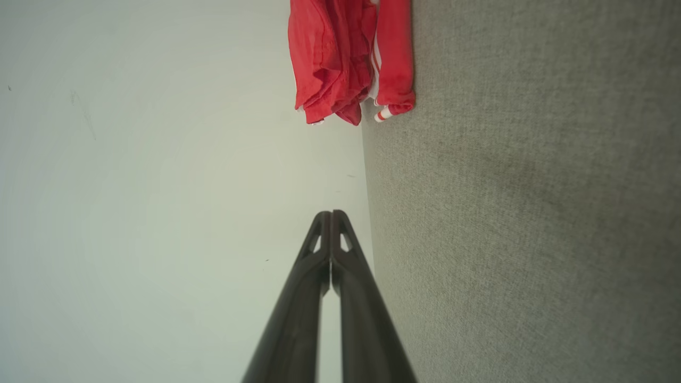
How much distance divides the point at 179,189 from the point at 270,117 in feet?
0.79

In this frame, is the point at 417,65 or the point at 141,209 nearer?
the point at 417,65

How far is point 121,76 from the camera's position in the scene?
44.0cm

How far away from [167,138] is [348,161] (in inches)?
14.02

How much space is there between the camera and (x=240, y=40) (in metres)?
0.45

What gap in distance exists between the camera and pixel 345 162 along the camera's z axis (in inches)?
22.29

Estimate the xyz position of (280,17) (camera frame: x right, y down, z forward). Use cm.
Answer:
(-10.6, -33.8, 44.7)

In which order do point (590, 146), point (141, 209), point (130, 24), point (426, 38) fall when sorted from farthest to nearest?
point (141, 209)
point (130, 24)
point (426, 38)
point (590, 146)

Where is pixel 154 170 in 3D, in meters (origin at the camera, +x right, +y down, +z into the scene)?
(-0.372, -0.083, 0.513)

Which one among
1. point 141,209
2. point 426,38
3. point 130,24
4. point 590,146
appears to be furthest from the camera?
point 141,209

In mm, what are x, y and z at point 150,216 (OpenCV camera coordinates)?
(-406, 10, 549)

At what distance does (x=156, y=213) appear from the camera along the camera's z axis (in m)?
0.55

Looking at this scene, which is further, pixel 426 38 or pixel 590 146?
pixel 426 38

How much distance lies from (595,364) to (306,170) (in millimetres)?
515

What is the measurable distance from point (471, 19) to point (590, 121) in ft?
0.26

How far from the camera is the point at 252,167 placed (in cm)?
53.7

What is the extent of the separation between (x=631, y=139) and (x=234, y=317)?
763 mm

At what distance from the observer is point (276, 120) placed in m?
0.51

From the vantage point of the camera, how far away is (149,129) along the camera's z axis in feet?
1.59

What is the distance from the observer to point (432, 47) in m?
0.16

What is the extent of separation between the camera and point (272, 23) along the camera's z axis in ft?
1.47

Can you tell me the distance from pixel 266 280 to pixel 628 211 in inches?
25.69
